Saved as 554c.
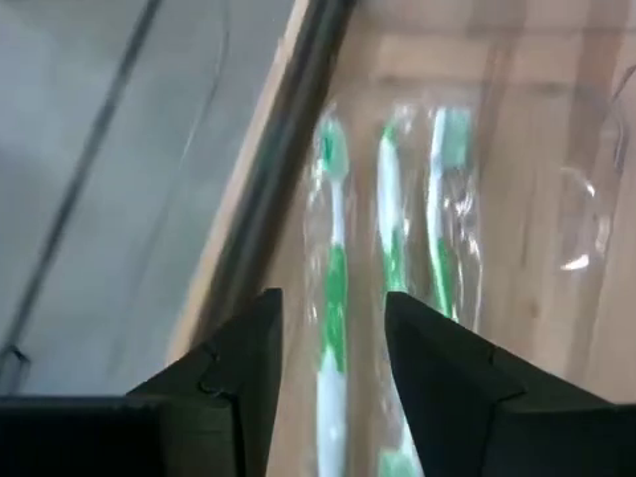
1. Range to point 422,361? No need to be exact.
roughly 82 millimeters
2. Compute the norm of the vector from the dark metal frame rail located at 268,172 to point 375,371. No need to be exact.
roughly 115 millimeters
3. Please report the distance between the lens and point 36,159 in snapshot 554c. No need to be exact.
roughly 1540 millimeters
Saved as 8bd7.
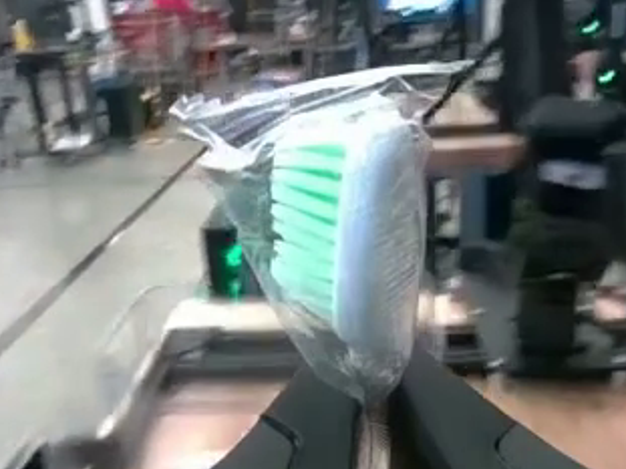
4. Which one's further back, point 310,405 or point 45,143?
point 45,143
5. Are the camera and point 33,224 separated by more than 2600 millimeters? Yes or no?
yes
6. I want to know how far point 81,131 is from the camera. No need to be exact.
roughly 5764 millimeters
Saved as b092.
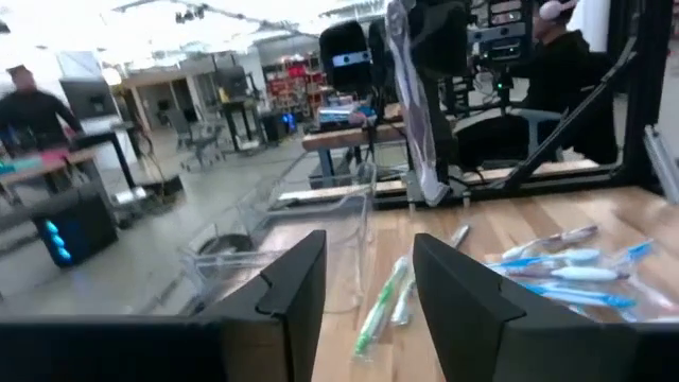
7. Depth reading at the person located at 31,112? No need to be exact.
roughly 3331 millimeters
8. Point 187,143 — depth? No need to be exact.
roughly 5686 millimeters
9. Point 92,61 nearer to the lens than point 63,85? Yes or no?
no
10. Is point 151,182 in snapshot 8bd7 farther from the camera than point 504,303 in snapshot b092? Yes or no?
yes
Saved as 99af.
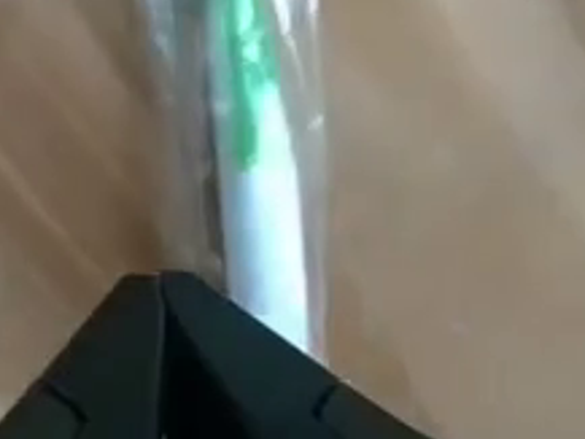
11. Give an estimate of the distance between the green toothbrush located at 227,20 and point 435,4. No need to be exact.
roughly 32 millimeters
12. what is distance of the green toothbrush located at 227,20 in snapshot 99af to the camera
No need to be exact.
roughly 119 millimeters
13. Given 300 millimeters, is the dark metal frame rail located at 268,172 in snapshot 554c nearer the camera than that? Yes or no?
yes
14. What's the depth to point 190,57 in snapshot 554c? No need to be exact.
roughly 1426 millimeters
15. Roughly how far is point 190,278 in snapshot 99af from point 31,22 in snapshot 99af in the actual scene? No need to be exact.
roughly 46 millimeters
